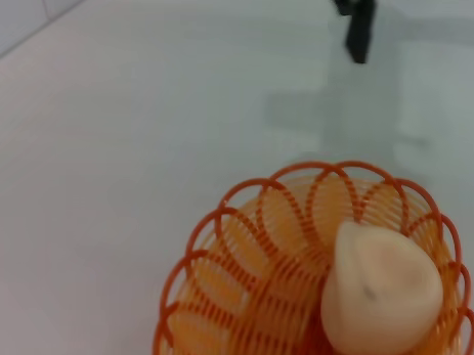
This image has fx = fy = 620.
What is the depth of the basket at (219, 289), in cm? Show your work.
Physical size ≈ 16.9 cm
Edge pixels: (172, 271), (467, 271)
Apparent size = 467 − 172 = 295 px
Depth = focal length × physical size ÷ apparent size = 620 × 16.9 ÷ 295 = 35.5 cm
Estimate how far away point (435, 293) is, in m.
0.311
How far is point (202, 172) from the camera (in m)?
0.443
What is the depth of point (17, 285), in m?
0.363
